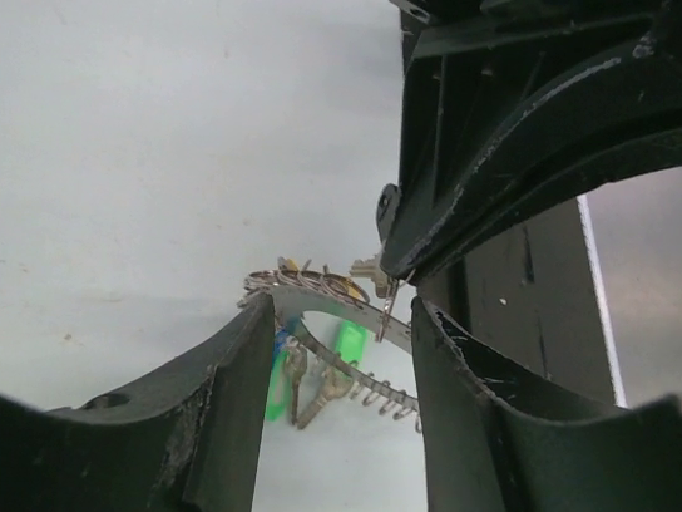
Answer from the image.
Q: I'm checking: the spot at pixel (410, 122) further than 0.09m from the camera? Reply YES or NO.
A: YES
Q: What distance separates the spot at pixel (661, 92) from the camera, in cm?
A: 9.8cm
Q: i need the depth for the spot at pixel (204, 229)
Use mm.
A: 374mm
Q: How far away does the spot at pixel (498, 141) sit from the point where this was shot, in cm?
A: 12.7cm
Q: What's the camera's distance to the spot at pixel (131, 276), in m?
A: 0.351m
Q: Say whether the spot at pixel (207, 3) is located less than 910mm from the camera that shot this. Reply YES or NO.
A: YES
